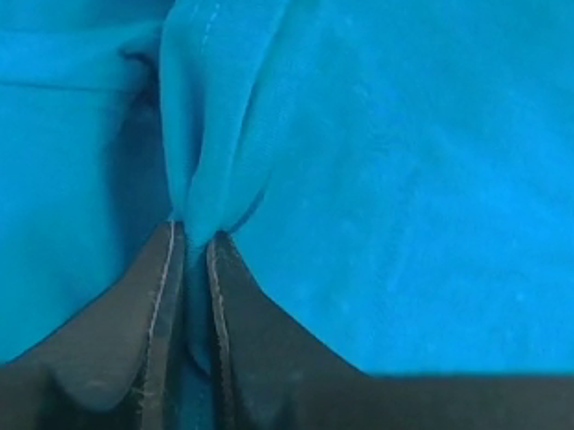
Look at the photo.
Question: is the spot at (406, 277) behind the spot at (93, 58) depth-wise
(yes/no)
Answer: Yes

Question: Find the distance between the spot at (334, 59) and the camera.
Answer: Roughly 20 cm from the viewpoint.

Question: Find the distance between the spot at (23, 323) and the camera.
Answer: It's roughly 18 cm from the lens.

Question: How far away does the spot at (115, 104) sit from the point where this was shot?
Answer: Around 18 cm.

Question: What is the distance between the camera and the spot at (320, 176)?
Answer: Maybe 20 cm.

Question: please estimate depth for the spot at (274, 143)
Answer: 20 cm from the camera.

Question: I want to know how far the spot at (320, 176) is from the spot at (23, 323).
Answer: Straight line: 9 cm.

